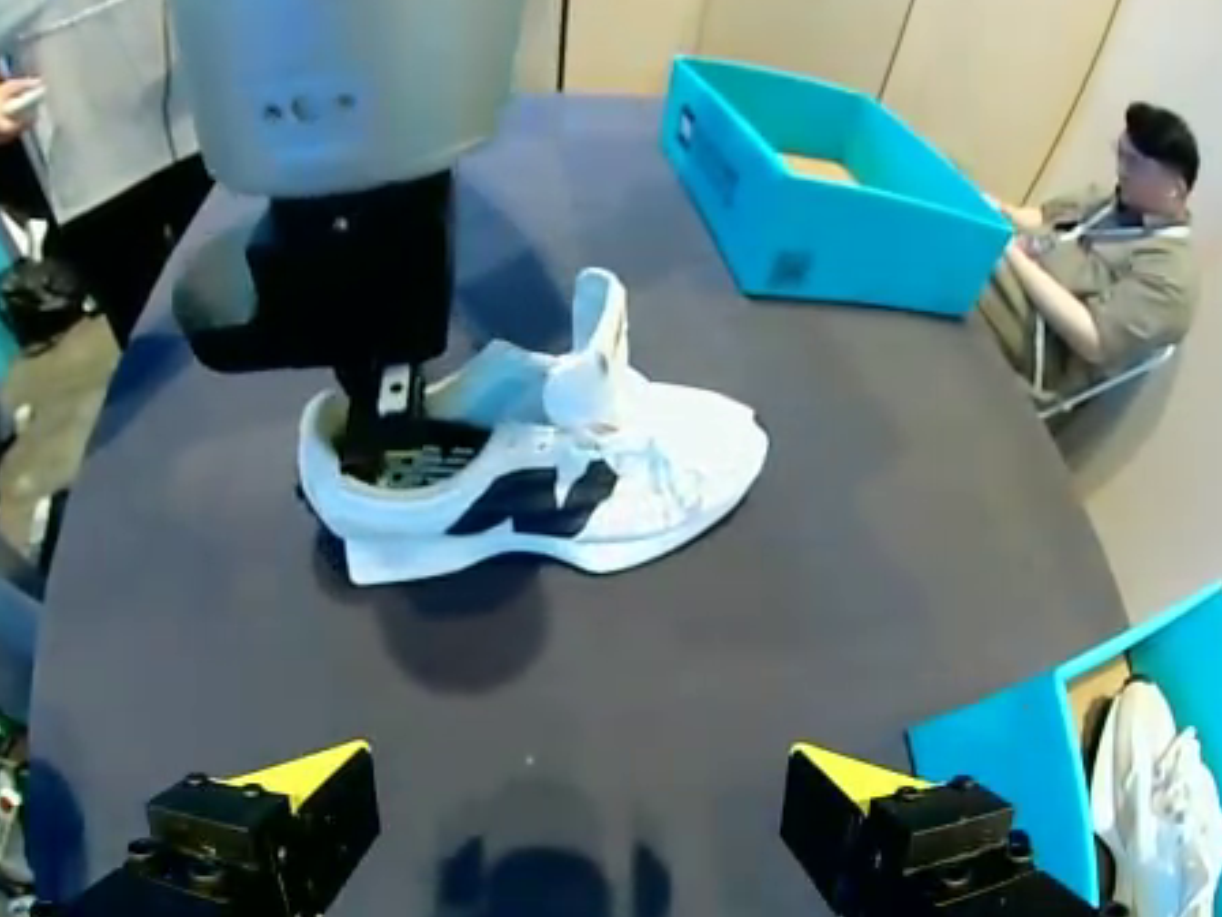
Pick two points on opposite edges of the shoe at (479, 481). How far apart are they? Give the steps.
Physical size: about 23.2 cm
Edges: (345, 544), (681, 387)
Apparent size = sqrt((681 - 345)^2 + (544 - 387)^2) = 371 px
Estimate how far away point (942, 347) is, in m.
0.50
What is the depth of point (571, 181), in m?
0.58
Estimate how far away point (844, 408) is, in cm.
44.6
